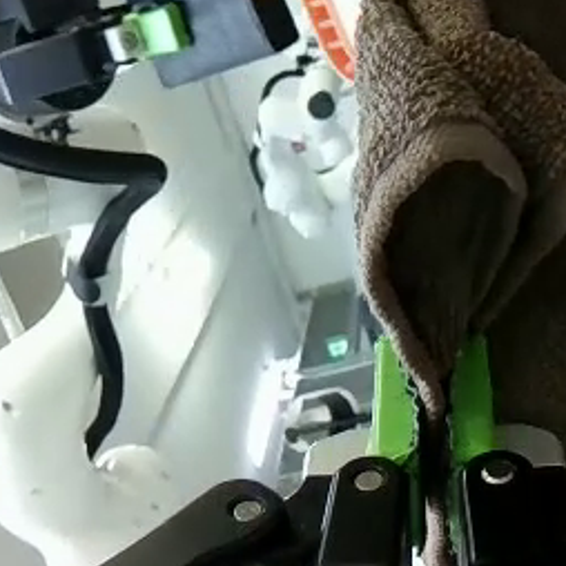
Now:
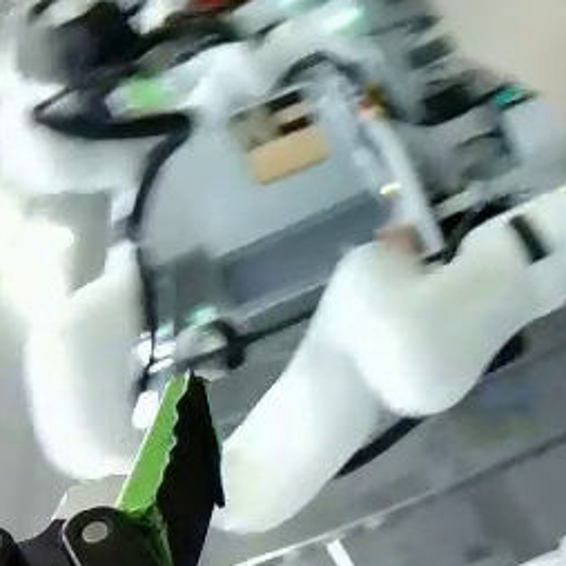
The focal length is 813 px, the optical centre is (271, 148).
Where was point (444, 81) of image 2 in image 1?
out of view
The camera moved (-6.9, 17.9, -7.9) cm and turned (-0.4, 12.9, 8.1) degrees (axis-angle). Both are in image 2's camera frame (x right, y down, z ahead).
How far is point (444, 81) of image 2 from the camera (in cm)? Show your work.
In image 1: out of view, so can't triangulate
Depth ≈ 226.6 cm
